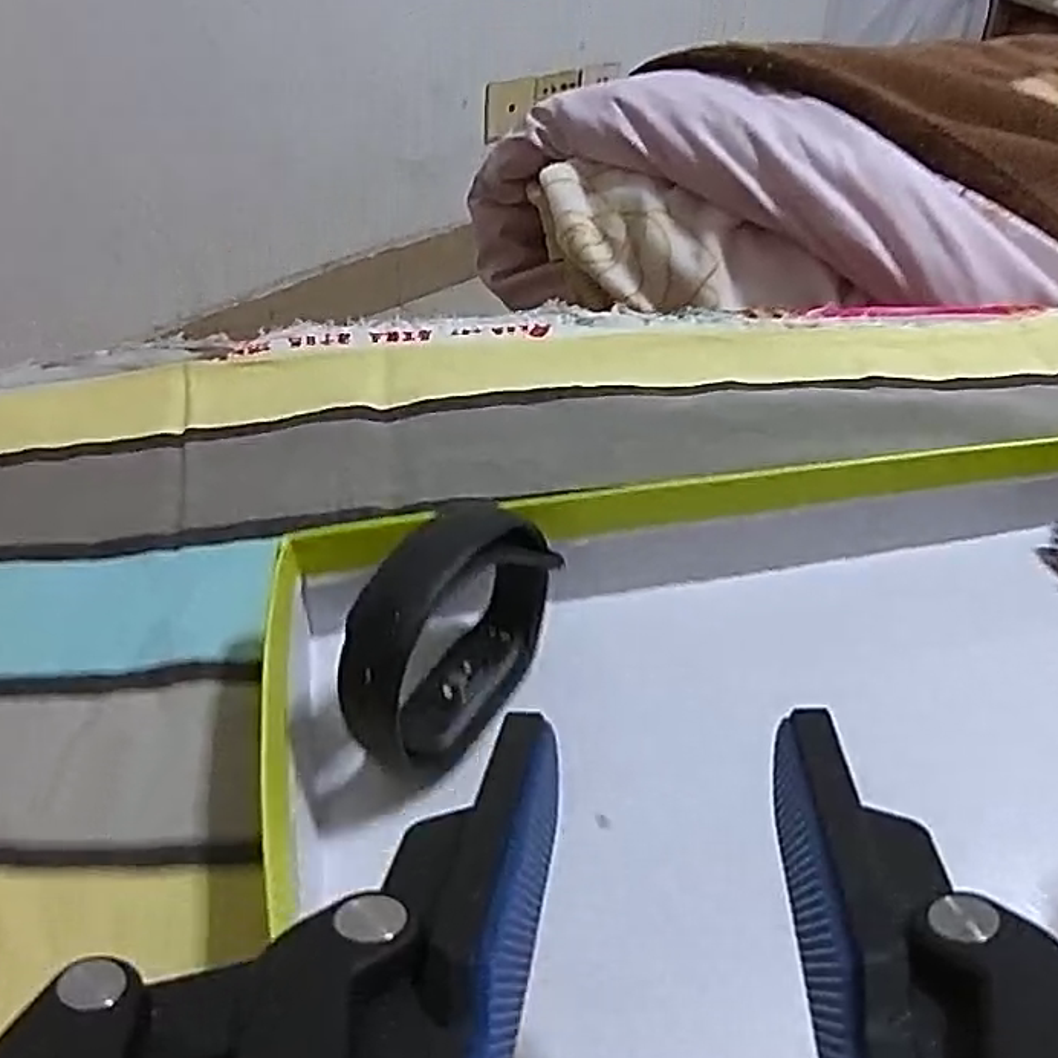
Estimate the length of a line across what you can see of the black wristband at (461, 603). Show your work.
True span ≈ 5.8 cm
Opposite edges: (365, 753), (516, 519)
Span in pixels = √((516 - 365)² + (753 - 519)²) = 278 px
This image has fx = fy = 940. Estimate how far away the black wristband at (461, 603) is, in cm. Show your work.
Distance from the camera = focal length · true span / span in pixels = 940 · 5.8 / 278 = 19.6 cm
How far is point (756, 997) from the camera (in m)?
0.167
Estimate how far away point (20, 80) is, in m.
0.800
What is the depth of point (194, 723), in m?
0.204
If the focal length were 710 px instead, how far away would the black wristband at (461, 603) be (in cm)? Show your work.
Distance from the camera = focal length · true span / span in pixels = 710 · 5.8 / 278 = 14.8 cm
